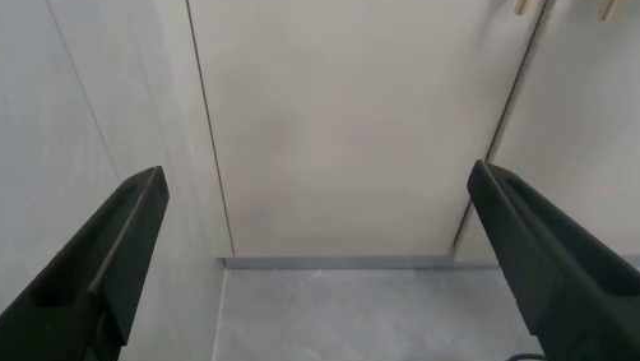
### In terms of distance from the camera, does the point at (423, 36) exceed the point at (145, 114)? True or false?
True

### How big is the depth gap between the point at (250, 348) and the point at (413, 100)?
16.6 cm

### Is the point at (360, 311) nearer the camera than the point at (65, 190), or is it the reverse?
The point at (65, 190)

